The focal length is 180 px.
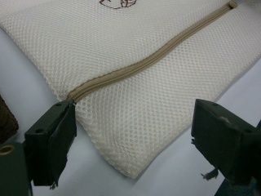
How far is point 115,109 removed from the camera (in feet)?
0.51

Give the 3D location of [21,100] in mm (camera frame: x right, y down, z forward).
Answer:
(-97, 3, 151)

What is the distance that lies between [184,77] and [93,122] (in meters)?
0.10

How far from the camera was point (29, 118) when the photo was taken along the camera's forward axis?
14.4 cm

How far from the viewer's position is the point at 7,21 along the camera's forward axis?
191mm

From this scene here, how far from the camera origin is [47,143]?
0.06 meters

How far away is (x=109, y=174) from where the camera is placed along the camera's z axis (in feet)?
0.43

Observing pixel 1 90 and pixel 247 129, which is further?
pixel 1 90

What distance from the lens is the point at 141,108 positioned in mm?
160

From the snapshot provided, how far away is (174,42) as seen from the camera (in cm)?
21.0

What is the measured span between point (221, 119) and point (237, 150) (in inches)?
0.52

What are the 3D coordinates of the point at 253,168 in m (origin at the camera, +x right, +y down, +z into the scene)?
(0.046, 0.026, 0.069)

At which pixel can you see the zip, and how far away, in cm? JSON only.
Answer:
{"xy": [143, 63], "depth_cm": 18.8}

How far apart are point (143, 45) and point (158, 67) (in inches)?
1.26

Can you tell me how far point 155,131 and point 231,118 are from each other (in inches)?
3.13

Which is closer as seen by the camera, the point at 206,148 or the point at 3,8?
the point at 206,148

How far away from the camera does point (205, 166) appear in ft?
0.47
